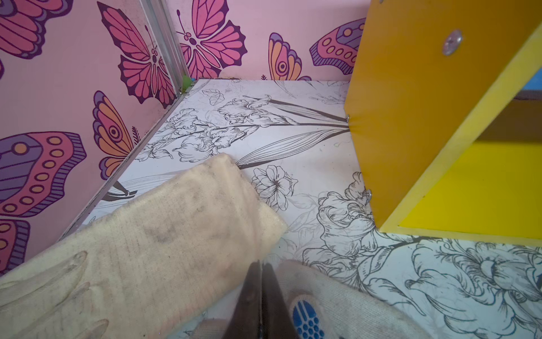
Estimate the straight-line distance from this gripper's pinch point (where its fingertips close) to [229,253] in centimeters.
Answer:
8.3

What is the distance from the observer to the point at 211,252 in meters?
0.17

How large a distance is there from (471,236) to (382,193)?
0.08 meters

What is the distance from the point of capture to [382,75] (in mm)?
180

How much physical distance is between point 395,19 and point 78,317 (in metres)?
0.34

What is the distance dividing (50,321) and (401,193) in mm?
280

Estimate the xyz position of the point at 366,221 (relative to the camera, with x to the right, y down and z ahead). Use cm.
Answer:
(10.5, 5.1, 18.7)

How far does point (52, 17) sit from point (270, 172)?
1.037 ft

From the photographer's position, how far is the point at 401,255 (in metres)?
0.17

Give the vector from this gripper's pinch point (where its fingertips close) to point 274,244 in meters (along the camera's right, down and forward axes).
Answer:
(0.014, 0.016, 0.078)

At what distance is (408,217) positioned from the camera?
0.17m

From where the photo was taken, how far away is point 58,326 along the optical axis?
141 millimetres

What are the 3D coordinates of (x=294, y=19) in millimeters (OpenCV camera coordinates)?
(63, -252, 351)

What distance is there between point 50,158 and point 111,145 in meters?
0.08

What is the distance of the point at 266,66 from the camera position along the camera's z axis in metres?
0.41

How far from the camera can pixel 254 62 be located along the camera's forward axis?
16.35 inches

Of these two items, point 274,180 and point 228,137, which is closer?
point 274,180

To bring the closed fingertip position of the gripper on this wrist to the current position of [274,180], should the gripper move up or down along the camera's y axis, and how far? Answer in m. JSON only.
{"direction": "up", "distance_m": 0.034}

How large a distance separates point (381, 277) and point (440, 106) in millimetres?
127

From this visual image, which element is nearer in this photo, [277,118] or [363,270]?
[363,270]

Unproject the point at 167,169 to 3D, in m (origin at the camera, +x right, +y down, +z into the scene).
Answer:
(-0.124, 0.005, 0.255)

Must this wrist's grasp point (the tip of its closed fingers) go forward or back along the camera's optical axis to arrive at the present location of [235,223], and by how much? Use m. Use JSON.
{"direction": "forward", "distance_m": 0.091}

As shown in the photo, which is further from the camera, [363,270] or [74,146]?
[74,146]

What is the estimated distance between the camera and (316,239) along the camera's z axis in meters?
0.18

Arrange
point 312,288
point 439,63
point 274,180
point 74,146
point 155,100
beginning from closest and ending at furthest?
point 439,63
point 312,288
point 274,180
point 74,146
point 155,100

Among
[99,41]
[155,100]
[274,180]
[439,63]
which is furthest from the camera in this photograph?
[155,100]

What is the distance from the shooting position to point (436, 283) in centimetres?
15.0
